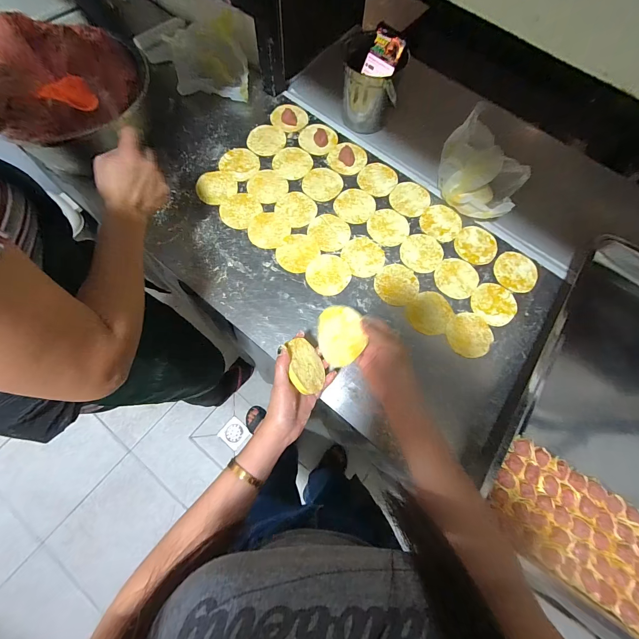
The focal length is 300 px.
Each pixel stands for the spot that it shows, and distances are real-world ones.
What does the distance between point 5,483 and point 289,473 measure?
1.092 meters

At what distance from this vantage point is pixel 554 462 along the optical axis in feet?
1.501

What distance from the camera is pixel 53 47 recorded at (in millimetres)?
470

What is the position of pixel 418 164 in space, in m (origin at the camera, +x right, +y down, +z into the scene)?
(0.221, -0.345, 0.673)

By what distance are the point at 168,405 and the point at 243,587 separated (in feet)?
3.992

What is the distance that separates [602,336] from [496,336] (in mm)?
314

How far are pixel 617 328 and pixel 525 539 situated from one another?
48.9cm

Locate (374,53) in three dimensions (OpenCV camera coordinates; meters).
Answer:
(0.114, -0.555, 0.631)

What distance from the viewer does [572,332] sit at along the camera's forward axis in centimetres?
72.1

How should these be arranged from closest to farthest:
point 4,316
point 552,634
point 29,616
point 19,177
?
point 4,316 < point 552,634 < point 19,177 < point 29,616

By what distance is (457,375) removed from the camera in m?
0.533

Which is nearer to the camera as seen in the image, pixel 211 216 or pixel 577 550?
pixel 577 550

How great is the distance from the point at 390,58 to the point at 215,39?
14.85 inches

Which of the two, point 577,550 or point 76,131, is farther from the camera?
point 76,131

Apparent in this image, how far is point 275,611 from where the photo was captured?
7.13 inches

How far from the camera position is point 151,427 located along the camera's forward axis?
123.0cm

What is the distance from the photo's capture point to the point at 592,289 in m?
0.658

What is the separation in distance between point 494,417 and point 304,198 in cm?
54.7

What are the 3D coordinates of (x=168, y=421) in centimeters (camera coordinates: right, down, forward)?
(-62.1, 41.8, 124.1)

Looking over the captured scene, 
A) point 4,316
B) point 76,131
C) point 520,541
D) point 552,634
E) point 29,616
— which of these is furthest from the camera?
point 29,616

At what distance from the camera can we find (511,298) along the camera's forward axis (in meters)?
0.577

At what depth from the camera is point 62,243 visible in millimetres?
385
